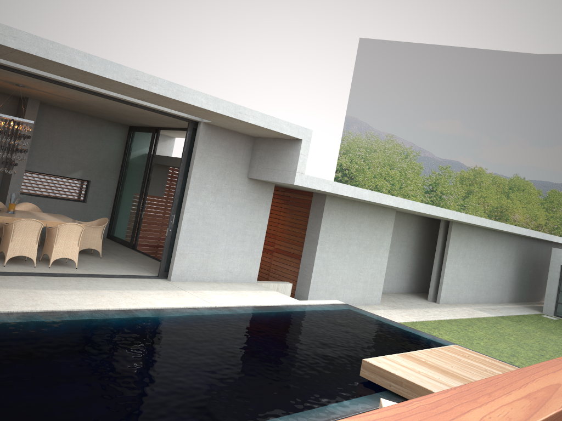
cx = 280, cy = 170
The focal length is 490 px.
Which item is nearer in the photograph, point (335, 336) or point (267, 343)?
point (267, 343)

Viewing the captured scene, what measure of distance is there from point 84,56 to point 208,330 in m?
4.21

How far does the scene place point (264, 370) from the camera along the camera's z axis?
227 inches

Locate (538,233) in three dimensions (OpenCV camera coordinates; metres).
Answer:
(10.15, 2.53, 19.14)

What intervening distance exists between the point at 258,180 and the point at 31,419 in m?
7.58

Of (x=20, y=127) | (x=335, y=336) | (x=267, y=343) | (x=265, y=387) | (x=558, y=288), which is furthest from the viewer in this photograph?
(x=558, y=288)

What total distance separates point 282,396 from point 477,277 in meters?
16.2

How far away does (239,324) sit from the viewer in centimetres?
749

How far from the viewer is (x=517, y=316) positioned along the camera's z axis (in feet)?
59.2

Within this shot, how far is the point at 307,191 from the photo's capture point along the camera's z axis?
1287 centimetres

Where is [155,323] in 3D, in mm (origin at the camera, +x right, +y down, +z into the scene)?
(-1766, 2152, 6800)

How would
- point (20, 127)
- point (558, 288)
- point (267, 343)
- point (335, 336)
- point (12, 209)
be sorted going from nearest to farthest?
point (267, 343)
point (335, 336)
point (20, 127)
point (12, 209)
point (558, 288)

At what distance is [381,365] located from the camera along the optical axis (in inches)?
235

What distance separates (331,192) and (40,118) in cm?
759

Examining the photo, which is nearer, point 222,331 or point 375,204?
point 222,331

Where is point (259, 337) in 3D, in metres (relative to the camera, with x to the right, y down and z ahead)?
(-0.31, 2.44, 7.04)

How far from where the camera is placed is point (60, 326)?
593 cm

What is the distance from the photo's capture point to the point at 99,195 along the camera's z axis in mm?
13455

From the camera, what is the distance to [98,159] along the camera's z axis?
13350mm

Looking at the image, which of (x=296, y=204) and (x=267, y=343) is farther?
(x=296, y=204)

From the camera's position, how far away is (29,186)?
40.5 feet

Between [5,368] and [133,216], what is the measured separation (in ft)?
27.7

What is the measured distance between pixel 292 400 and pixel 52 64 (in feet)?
17.4
